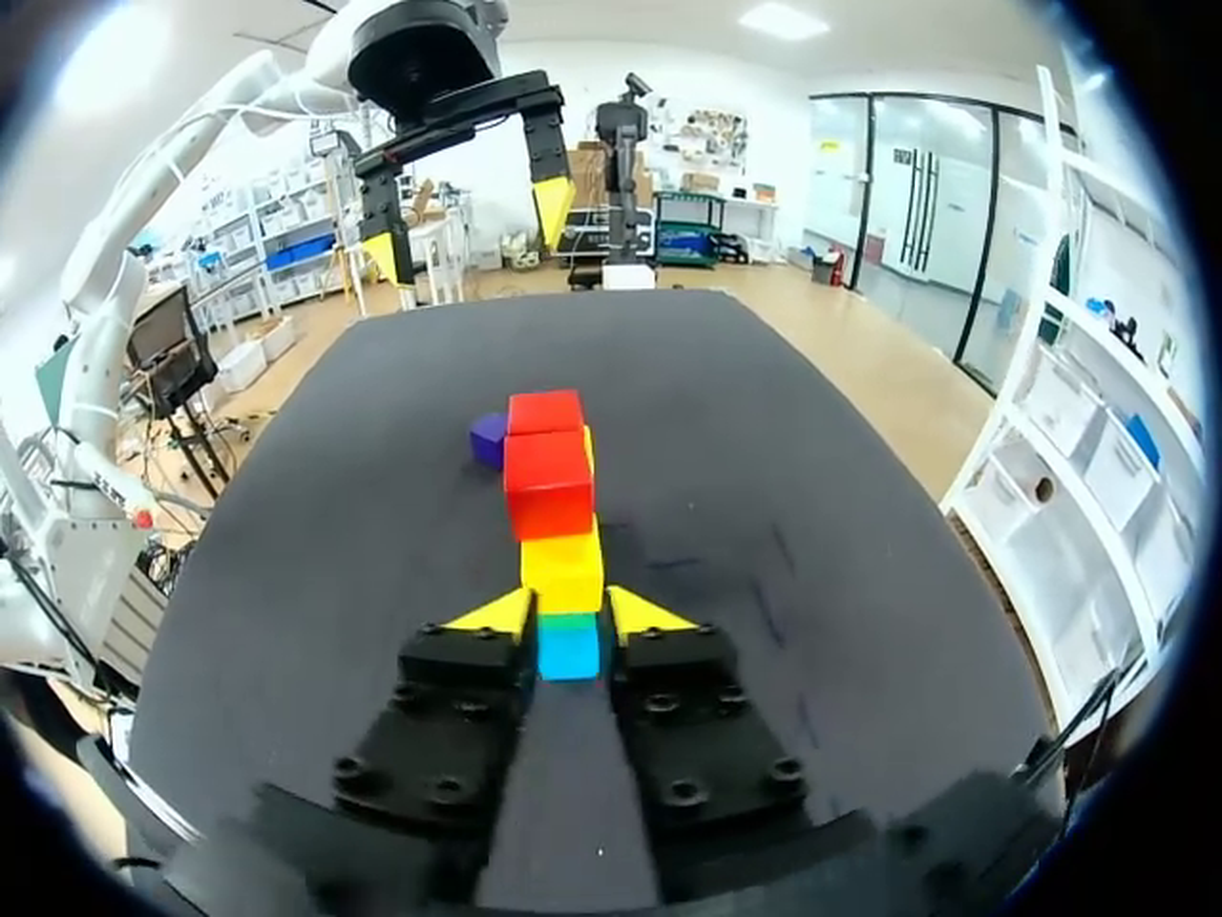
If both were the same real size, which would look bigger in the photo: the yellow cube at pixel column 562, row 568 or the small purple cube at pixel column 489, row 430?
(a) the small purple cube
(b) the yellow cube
(b)

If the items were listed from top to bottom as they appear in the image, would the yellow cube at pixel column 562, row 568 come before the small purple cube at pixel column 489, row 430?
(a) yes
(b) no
(b)

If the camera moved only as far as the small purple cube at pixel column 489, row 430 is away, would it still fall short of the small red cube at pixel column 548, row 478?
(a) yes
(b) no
(b)

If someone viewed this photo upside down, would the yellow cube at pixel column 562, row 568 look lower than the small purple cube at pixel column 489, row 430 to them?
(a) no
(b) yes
(a)

